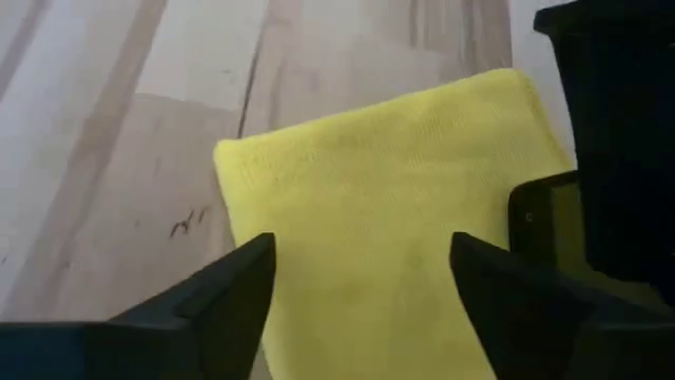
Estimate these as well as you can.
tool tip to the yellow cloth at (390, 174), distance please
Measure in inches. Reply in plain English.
Straight-line range from the fingertips to the yellow cloth at (390, 174): 1.8 in.
